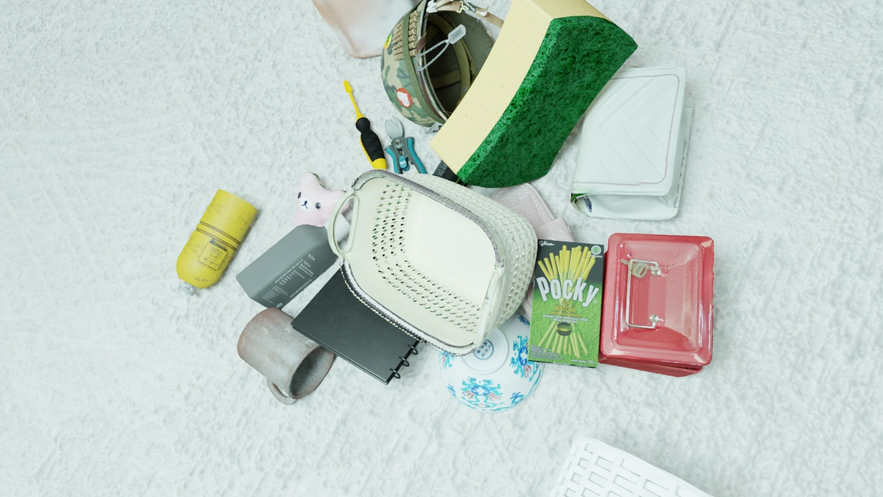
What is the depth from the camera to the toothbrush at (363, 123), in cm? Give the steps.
Opposite edges: (348, 81), (375, 169)
Real span parallel to the image plane ≈ 14.8 cm
Apparent span = √((375 - 348)² + (169 - 81)²) = 92 px
Focal length ≈ 630 px
Distance from the camera = focal length · real span / apparent span = 630 · 14.8 / 92 = 101.3 cm
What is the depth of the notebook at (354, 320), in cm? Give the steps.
Opposite edges: (312, 298), (399, 375)
Real span parallel to the image plane ≈ 16.1 cm
Apparent span = √((399 - 312)² + (375 - 298)²) = 116 px
Distance from the camera = focal length · real span / apparent span = 630 · 16.1 / 116 = 87.4 cm
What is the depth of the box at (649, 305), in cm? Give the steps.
Opposite edges: (654, 234), (654, 373)
Real span parallel to the image plane ≈ 17.1 cm
Apparent span = 373 - 234 = 139 px
Distance from the camera = focal length · real span / apparent span = 630 · 17.1 / 139 = 77.5 cm
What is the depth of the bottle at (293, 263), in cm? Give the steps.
Opposite edges: (250, 298), (345, 220)
Real span parallel to the image plane ≈ 18.1 cm
Apparent span = √((345 - 250)² + (298 - 220)²) = 123 px
Distance from the camera = focal length · real span / apparent span = 630 · 18.1 / 123 = 92.7 cm
